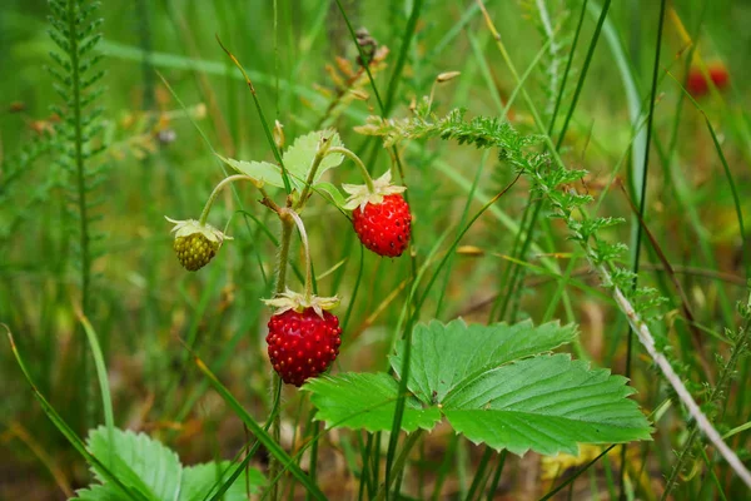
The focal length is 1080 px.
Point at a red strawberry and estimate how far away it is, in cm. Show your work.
Location: (302, 337)
Opposite edges: (298, 386), (304, 297)
Size in the image = √((304 - 298)² + (386 - 297)²) = 89 px
Real size ≈ 1.5 cm
Depth = focal length · real size / size in the image = 1080 · 1.5 / 89 = 18.2 cm
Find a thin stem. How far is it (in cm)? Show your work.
Location: (306, 249)
Opposite edges: (293, 211), (309, 299)
Size in the image = √((309 - 293)² + (299 - 211)²) = 89 px
Real size ≈ 1.5 cm
Depth = focal length · real size / size in the image = 1080 · 1.5 / 89 = 18.2 cm
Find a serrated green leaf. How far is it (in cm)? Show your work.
Location: (546, 407)
Opposite edges: (443, 405), (641, 412)
Size in the image = √((641 - 443)² + (412 - 405)²) = 198 px
Real size ≈ 3.4 cm
Depth = focal length · real size / size in the image = 1080 · 3.4 / 198 = 18.5 cm
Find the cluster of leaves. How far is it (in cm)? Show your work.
Location: (491, 390)
Opposite edges: (308, 382), (636, 405)
Size in the image = √((636 - 308)² + (405 - 382)²) = 329 px
Real size ≈ 5.8 cm
Depth = focal length · real size / size in the image = 1080 · 5.8 / 329 = 19.0 cm
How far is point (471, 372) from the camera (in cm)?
19.7
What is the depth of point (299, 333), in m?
0.18
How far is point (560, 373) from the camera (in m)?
0.19
